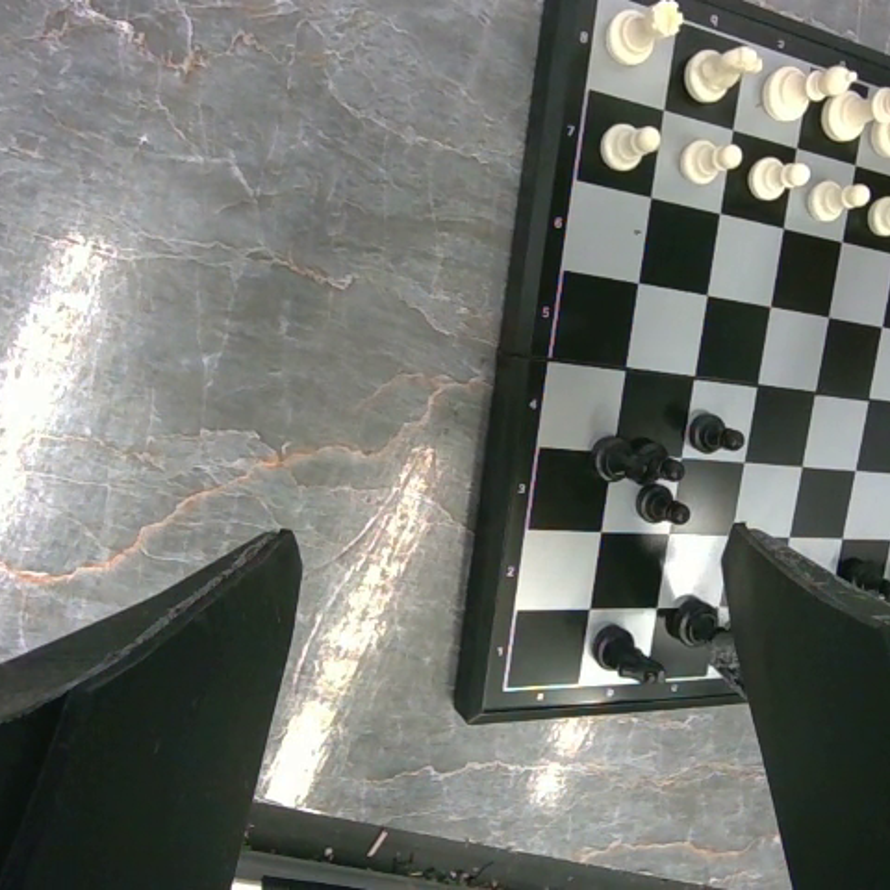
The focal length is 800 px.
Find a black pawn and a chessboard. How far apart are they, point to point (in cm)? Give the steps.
Black pawn: pixel (614, 649), depth ≈ 32.0 cm
Chessboard: pixel (701, 301), depth ≈ 31.4 cm
Gap across the image ≈ 14.2 cm
Depth gap = 32.0 - 31.4 = 0.6 cm
Distance = √(gap across the image² + depth gap²) = √(14.2² + 0.6²) = 14.2 cm
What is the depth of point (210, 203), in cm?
25.5
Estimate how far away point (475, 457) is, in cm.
30.7
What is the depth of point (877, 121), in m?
0.322
